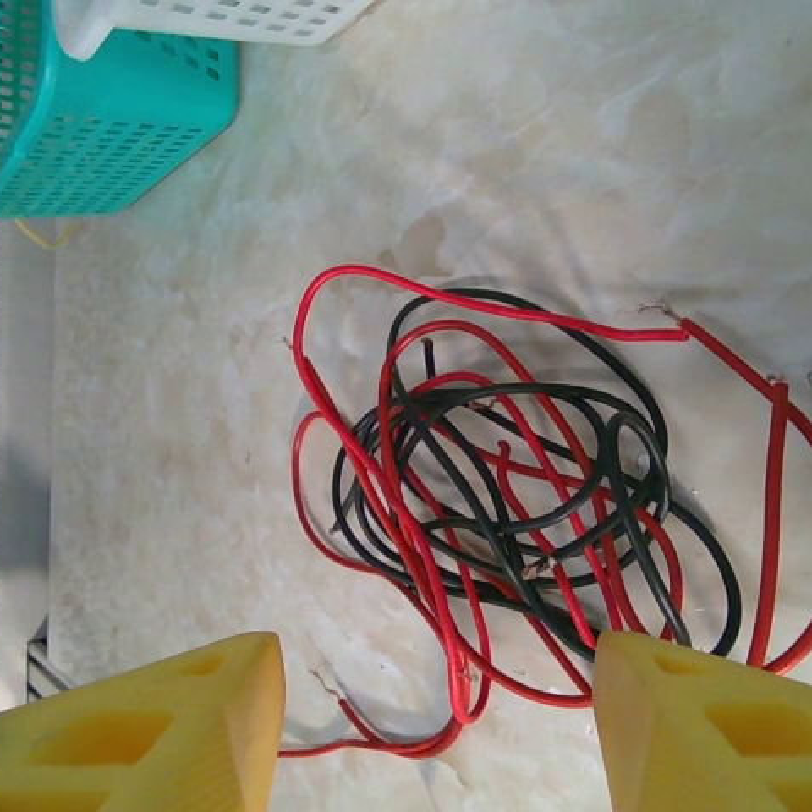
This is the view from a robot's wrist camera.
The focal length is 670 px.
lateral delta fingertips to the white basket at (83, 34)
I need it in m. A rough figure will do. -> 0.13 meters left
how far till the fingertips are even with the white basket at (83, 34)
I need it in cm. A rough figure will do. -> 21 centimeters
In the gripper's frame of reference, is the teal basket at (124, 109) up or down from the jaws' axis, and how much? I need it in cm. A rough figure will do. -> 7 centimeters up
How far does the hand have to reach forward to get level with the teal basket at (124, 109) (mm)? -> 287 millimeters
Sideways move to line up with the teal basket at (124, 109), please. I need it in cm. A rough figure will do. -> 15 centimeters left
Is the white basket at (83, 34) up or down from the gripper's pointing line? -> up
